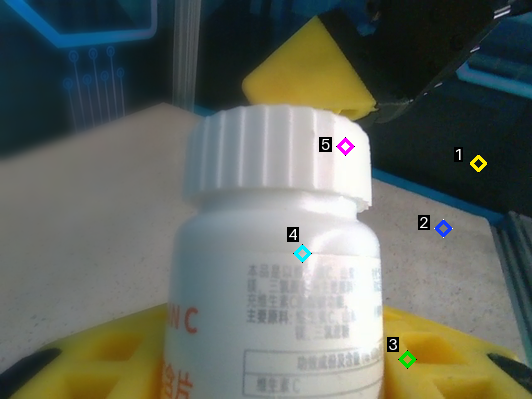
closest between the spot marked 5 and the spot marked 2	spot marked 5
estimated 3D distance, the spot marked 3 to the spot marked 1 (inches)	25
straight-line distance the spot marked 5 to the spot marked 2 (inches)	21
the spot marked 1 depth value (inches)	23
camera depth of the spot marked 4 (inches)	2
